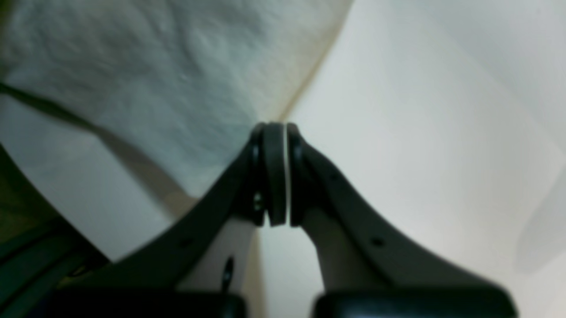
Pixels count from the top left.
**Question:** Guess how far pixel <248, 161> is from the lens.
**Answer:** That's 9.4 cm.

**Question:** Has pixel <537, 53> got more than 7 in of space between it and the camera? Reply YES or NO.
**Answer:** YES

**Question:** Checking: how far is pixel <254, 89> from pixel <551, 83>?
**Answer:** About 32.1 cm.

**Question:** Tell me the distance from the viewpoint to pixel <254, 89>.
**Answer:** It's roughly 16.3 cm from the lens.

